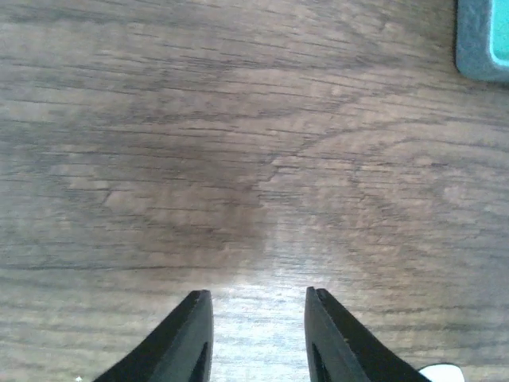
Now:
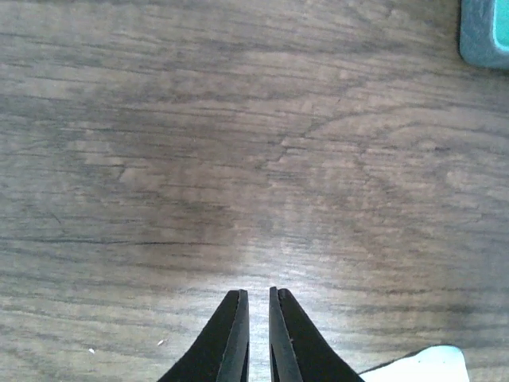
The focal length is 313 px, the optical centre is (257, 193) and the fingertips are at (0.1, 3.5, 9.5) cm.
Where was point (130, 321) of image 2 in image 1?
[118, 348]
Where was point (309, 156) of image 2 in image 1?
[302, 175]
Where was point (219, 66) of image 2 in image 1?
[207, 84]
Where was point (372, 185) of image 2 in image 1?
[367, 202]
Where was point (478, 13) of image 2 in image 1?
[474, 26]
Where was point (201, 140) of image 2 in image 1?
[190, 161]
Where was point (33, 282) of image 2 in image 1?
[16, 311]
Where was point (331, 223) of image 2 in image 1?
[325, 243]
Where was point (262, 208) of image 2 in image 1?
[253, 229]
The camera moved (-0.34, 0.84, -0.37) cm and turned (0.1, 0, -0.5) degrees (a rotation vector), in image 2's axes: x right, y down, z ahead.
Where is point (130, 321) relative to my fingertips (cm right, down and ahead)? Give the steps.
In image 1: (118, 348)
Lens distortion: small
Without the rotation = (118, 348) rotated by (-0.1, 0, 0.5) degrees = (117, 347)
Parallax in y = 347 - 321 = 26 px
Pixels from centre = 347 - 193 = 154 px
Depth = (focal length · move down - pixels from centre · move ahead) / parallax = (313 · 0.84 - 154 · (-0.37)) / 26 = (262.92 - (-56.98)) / 26 = 319.9 / 26 = 12.3 cm
Right of the camera = (x - centre x) · depth / focal length = (130 - 257) · 12.3 / 313 = -5.0 cm
Down from the camera = (y - centre y) · depth / focal length = (321 - 193) · 12.3 / 313 = 5.0 cm
From the fingertips = (right, down, depth) - fingertips = (-5.0, 5.0, 12.3) - (0.1, 3.5, 9.5) = (-5.1, 1.5, 2.8) cm
Would the fingertips close on that exact spot? no
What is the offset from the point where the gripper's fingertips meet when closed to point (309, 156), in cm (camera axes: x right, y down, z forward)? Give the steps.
In image 1: (302, 175)
Lens distortion: small
Without the rotation = (302, 175) rotated by (-0.1, 0, 0.5) degrees = (302, 176)
Parallax in y = 176 - 156 = 20 px
Pixels from centre = 176 - 193 = -17 px
Depth = (focal length · move down - pixels from centre · move ahead) / parallax = (313 · 0.84 - (-17) · (-0.37)) / 20 = (262.92 - 6.29) / 20 = 256.63 / 20 = 12.8 cm
Right of the camera = (x - centre x) · depth / focal length = (309 - 257) · 12.8 / 313 = 2.1 cm
Down from the camera = (y - centre y) · depth / focal length = (156 - 193) · 12.8 / 313 = -1.5 cm
From the fingertips = (right, down, depth) - fingertips = (2.1, -1.5, 12.8) - (0.1, 3.5, 9.5) = (2.0, -5.0, 3.3) cm
Would the fingertips close on that exact spot? no
